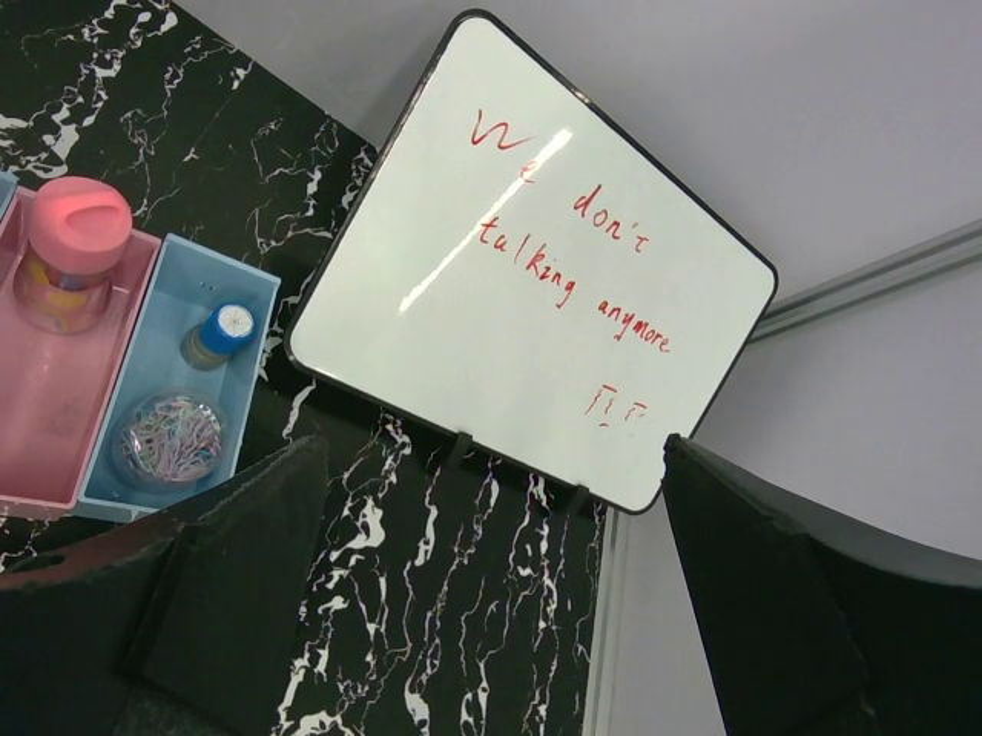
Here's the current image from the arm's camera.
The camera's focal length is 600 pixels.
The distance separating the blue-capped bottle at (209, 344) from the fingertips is 32.2 cm.
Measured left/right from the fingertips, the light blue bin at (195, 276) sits 20.3 cm to the left.
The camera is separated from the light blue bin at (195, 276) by 40.8 cm.
